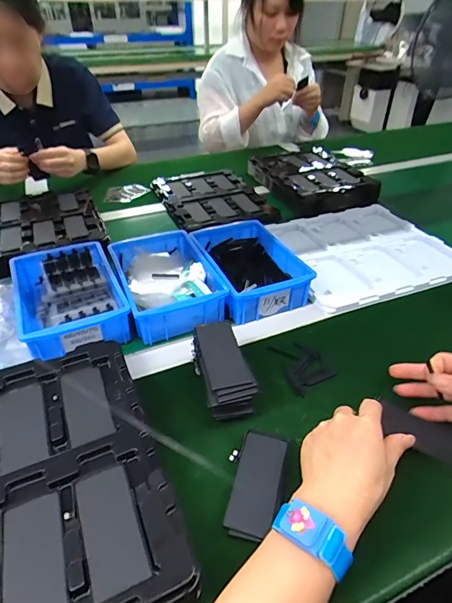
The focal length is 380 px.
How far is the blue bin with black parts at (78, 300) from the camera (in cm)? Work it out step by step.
Opposite edges: (16, 329), (128, 303)
Physical span: about 16.9 cm
Span in the image = sqrt((128 - 16)^2 + (329 - 303)^2) = 115 px
Depth = focal length * physical span / span in the image = 380 * 16.9 / 115 = 55.8 cm
